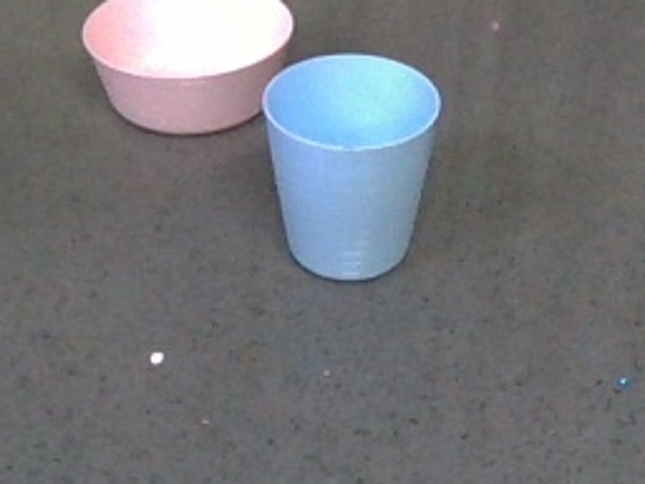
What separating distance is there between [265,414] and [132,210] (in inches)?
5.84

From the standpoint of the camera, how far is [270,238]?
0.482 metres

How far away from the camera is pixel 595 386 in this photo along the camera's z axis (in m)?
0.410

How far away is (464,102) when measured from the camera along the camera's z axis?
57.8cm

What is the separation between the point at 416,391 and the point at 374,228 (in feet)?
0.243

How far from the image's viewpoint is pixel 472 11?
2.211 feet

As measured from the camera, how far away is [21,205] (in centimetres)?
50.1

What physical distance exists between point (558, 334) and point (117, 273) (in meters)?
0.197

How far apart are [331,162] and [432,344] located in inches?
3.44

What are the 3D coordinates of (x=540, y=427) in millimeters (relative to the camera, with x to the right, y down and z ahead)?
(83, 70, 393)

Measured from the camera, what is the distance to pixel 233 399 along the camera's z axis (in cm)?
40.3

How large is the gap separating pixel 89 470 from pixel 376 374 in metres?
0.118

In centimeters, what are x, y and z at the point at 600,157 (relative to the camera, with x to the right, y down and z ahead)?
(14.8, -4.6, 53.6)

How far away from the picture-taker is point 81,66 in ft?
2.003

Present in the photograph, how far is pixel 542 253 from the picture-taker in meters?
0.473

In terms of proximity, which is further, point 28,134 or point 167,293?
point 28,134

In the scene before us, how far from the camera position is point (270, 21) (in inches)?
22.94

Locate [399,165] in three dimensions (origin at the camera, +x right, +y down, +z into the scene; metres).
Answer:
(0.032, -0.032, 0.417)

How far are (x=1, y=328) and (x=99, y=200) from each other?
0.096 meters
